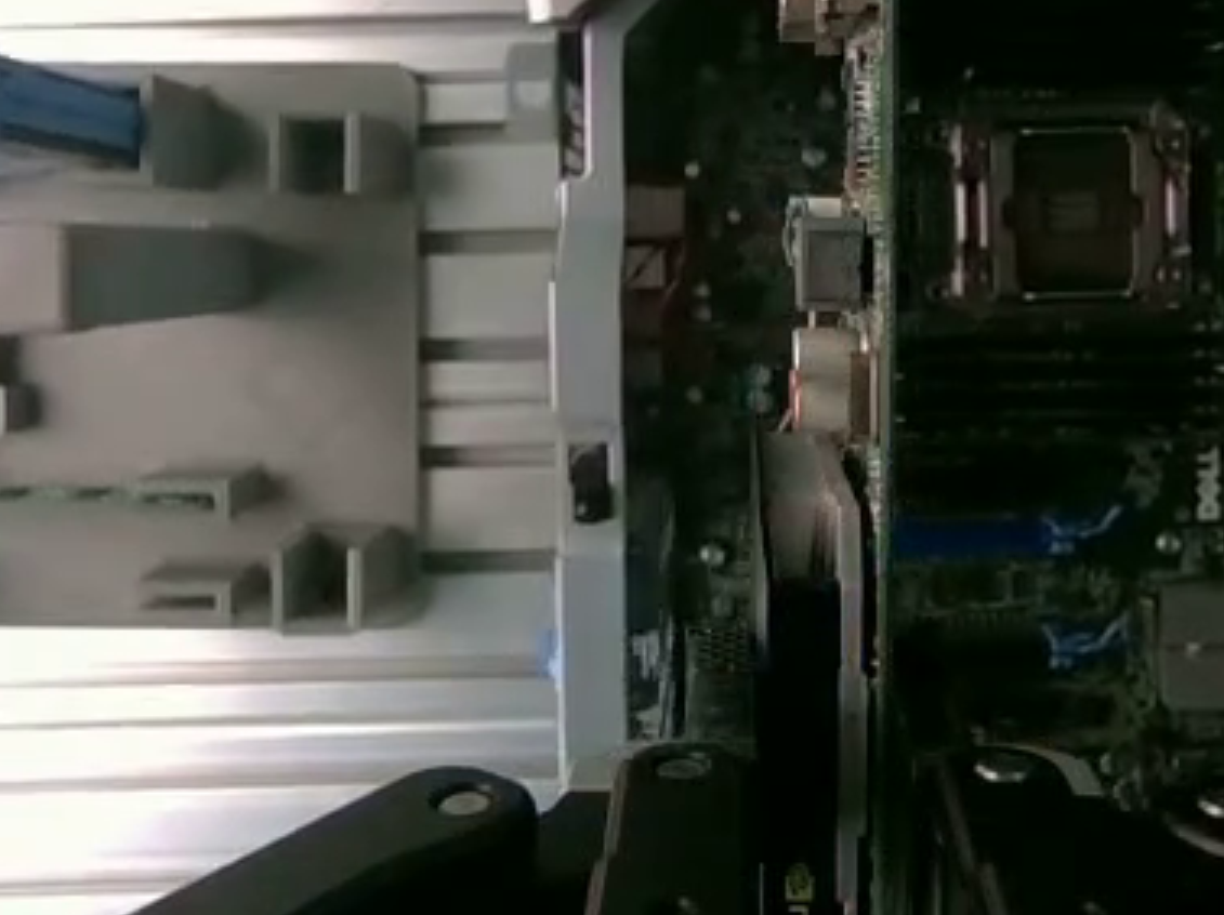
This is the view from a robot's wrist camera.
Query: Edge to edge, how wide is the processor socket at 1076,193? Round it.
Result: 8 cm
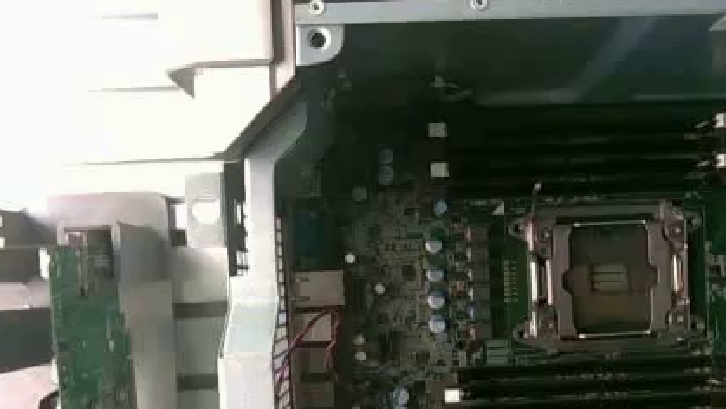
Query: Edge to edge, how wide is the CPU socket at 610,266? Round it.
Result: 8 cm
